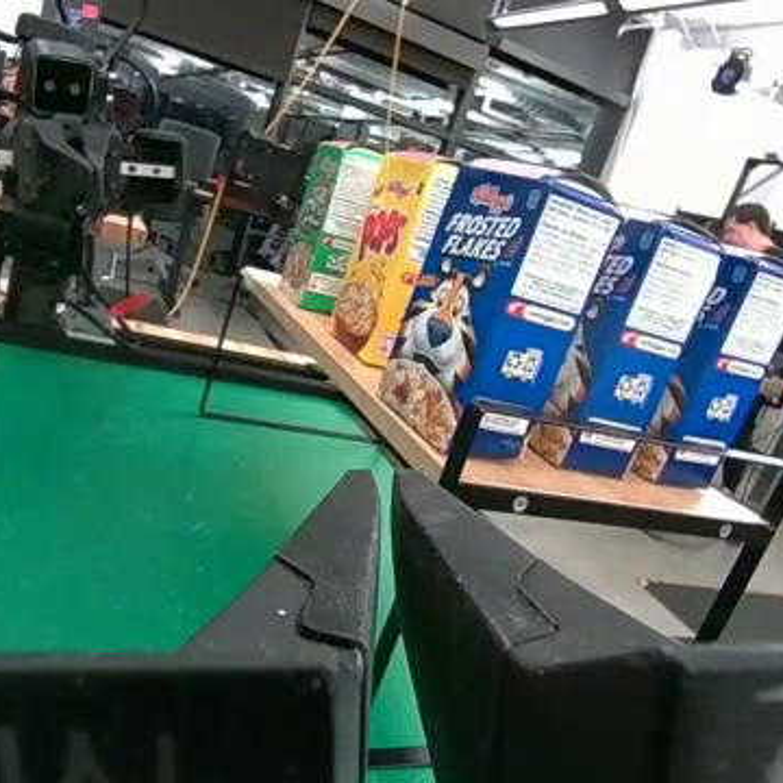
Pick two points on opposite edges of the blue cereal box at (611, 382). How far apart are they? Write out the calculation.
Real size ≈ 12.2 cm
Edges: (575, 468), (679, 226)
Apparent size = √((679 − 575)² + (468 − 226)²) = 263 px
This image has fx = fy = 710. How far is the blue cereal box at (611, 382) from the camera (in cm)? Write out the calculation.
Distance from the camera = focal length × real size ÷ apparent size = 710 × 12.2 ÷ 263 = 32.9 cm
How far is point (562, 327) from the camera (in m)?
0.295
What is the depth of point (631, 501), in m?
0.316
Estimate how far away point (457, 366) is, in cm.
29.9
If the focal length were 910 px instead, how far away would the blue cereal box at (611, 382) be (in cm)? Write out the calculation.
Distance from the camera = focal length × real size ÷ apparent size = 910 × 12.2 ÷ 263 = 42.2 cm
